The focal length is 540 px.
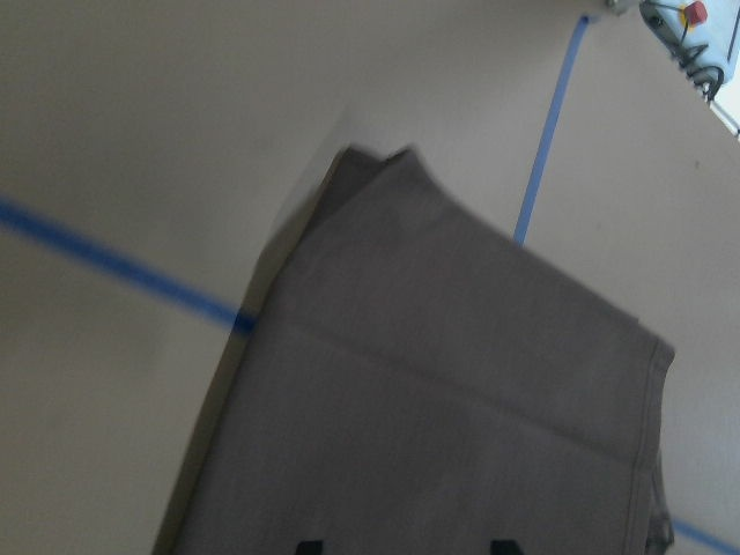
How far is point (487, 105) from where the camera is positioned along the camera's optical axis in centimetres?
35.7

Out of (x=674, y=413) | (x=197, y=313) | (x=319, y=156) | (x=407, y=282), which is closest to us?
(x=197, y=313)

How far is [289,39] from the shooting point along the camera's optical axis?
28.2 centimetres

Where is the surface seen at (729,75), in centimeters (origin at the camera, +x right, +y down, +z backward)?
(48.2, -27.6, -71.8)

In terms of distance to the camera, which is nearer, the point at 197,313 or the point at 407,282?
the point at 197,313

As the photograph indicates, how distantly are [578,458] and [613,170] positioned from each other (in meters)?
0.223

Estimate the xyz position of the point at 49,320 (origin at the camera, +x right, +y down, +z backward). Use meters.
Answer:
(-0.125, 0.016, -0.209)

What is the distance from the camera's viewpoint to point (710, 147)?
52.0cm

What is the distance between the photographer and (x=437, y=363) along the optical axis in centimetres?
30.8

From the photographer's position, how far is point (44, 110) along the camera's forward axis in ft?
0.712

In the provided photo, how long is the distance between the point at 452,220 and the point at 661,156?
0.849ft

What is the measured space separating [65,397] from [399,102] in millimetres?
230

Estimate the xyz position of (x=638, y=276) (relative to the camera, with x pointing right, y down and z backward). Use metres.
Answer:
(0.214, -0.003, -0.429)

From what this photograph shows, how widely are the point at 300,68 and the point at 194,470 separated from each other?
0.204 m

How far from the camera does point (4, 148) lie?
0.682ft

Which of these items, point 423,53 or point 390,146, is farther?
point 423,53

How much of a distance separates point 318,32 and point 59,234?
169mm

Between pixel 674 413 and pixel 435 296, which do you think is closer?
pixel 435 296

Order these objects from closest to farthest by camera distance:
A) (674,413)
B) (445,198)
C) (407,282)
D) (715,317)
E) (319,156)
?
(319,156) < (407,282) < (445,198) < (674,413) < (715,317)

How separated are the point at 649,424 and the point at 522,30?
310 mm

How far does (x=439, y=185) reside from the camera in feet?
1.071

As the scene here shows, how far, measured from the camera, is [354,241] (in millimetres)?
288

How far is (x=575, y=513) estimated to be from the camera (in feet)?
1.171
